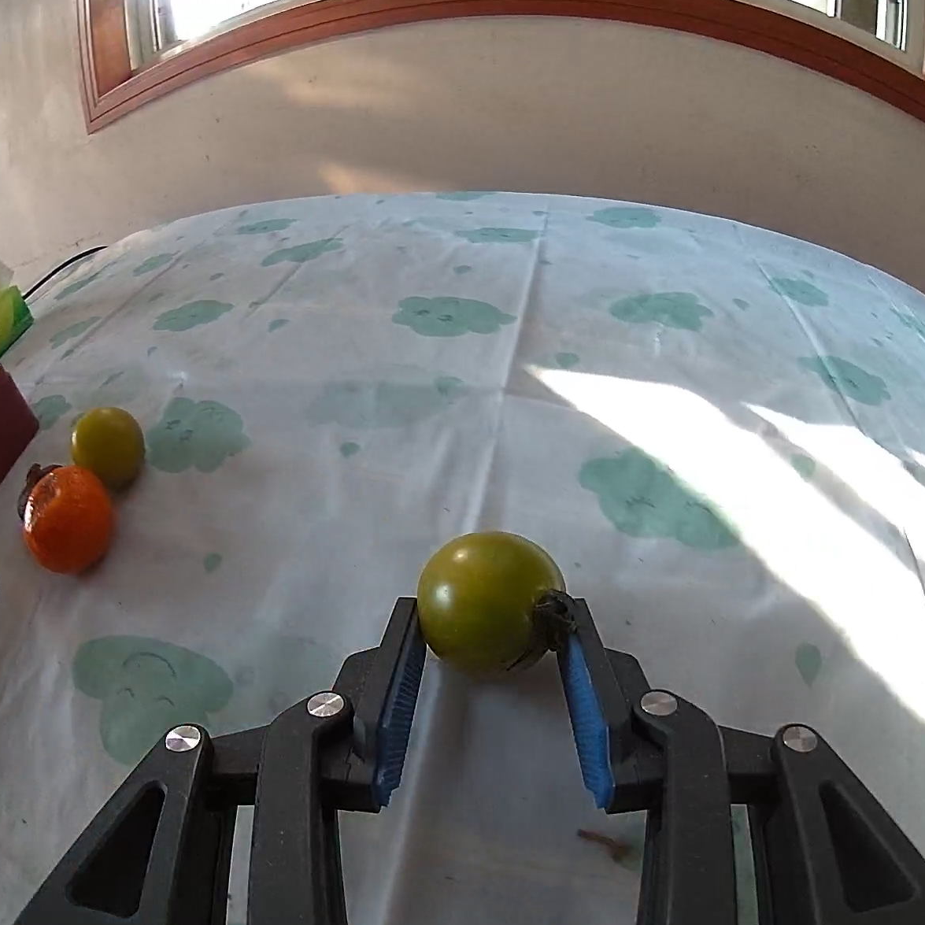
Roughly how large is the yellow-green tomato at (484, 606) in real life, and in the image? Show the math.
Real size: about 3.3 cm
Edge pixels: (464, 670), (508, 533)
Size in pixels = sqrt((508 - 464)^2 + (670 - 533)^2) = 144 px
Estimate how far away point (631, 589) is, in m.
0.141
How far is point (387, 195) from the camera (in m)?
0.418
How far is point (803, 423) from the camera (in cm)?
19.1
